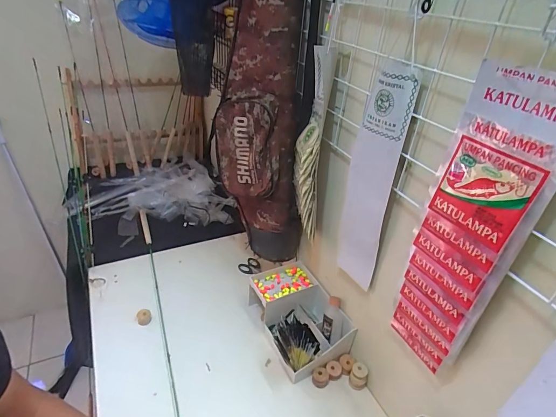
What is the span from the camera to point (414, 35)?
481 mm

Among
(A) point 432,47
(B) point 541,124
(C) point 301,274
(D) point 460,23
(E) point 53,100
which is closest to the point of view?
(B) point 541,124

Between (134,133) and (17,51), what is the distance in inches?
16.04

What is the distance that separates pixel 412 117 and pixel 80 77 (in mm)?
1134

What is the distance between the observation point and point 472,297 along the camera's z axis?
1.381ft

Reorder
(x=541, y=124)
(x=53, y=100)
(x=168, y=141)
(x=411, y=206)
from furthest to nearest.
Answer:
1. (x=168, y=141)
2. (x=53, y=100)
3. (x=411, y=206)
4. (x=541, y=124)

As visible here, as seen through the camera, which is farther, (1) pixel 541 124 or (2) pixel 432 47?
(2) pixel 432 47

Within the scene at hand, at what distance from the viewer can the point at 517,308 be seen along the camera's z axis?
409 mm

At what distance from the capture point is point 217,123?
0.746 metres

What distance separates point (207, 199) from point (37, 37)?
0.717 meters

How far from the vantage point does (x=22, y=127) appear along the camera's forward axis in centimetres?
116.0

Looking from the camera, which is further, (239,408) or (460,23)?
(239,408)

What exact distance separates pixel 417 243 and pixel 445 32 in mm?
272

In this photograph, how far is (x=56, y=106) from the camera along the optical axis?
1160 millimetres

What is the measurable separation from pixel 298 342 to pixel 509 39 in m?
0.579

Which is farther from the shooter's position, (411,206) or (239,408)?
(239,408)

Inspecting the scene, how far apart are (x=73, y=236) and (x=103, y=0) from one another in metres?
0.728

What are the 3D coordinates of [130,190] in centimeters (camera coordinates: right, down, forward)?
(-50.3, -6.1, 117.6)

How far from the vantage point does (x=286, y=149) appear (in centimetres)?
72.4

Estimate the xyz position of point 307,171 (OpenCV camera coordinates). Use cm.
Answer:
(5.6, -7.0, 65.7)

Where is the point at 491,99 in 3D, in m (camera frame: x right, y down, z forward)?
(0.230, -0.117, 0.372)

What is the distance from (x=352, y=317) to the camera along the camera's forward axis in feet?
2.383

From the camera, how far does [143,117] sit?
51.25 inches
